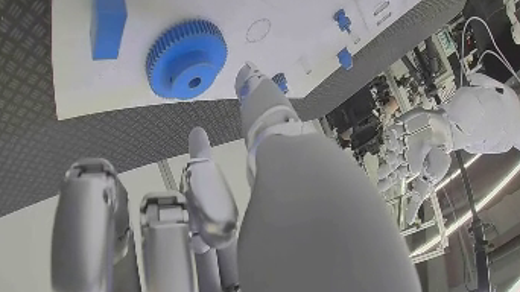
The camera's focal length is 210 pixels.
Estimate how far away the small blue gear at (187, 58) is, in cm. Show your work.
Actual size ≈ 4.7 cm
Opposite edges: (187, 22), (187, 98)
Apparent size = 98 − 22 = 76 px
Distance = focal length × actual size / apparent size = 210 × 4.7 / 76 = 13.0 cm
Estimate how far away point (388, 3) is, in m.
0.190
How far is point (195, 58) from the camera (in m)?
0.122
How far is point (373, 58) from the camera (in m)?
0.411
